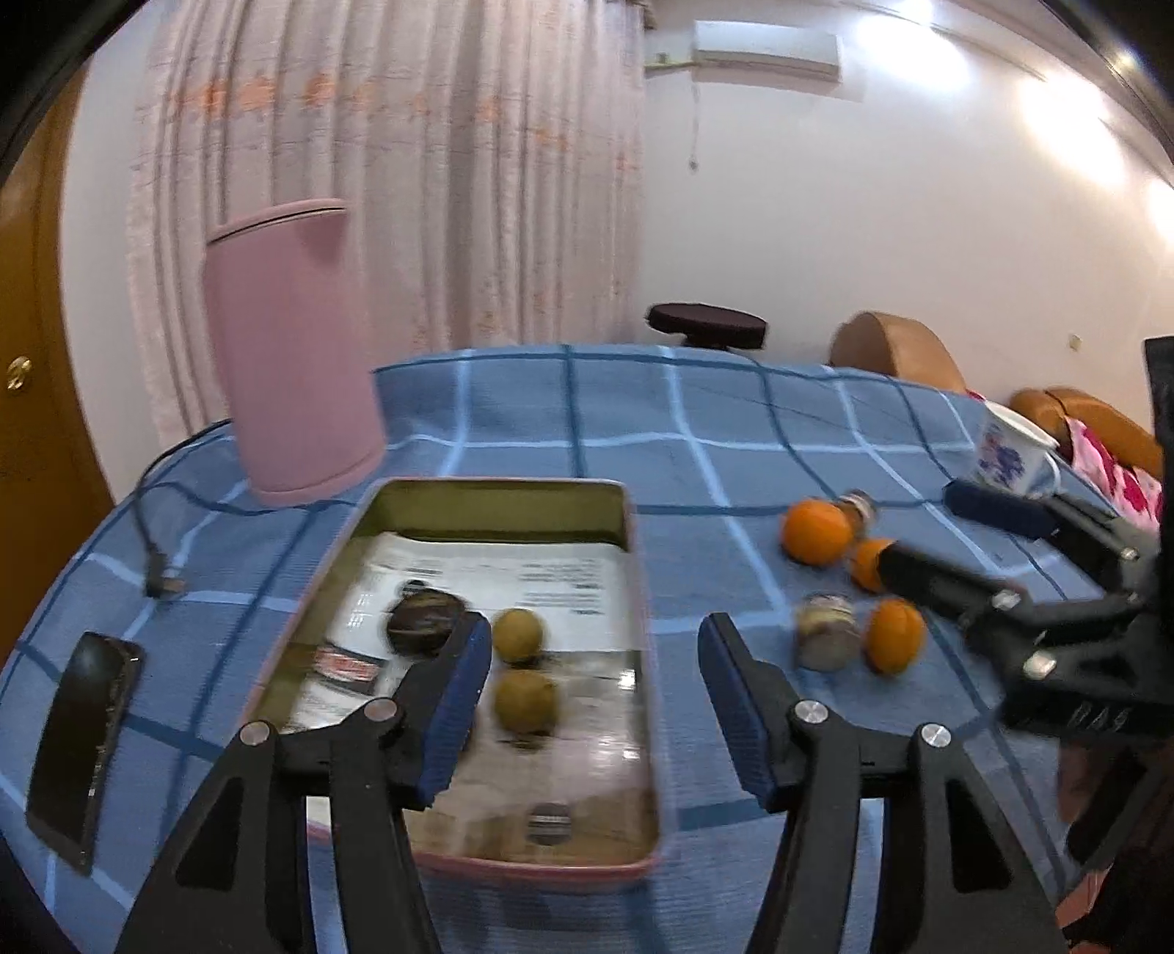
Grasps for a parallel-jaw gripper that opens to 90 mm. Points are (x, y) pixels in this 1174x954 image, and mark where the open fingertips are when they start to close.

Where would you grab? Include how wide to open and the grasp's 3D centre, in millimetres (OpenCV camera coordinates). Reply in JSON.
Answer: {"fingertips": [[471, 720], [583, 707]], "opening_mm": 48, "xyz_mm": [-27, 88, 174]}

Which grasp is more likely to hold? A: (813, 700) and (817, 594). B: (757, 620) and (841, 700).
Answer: A

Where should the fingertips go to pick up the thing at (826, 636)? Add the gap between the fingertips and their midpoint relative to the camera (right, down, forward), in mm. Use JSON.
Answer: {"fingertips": [[779, 606], [861, 680]], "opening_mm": 63, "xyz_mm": [119, 72, 207]}

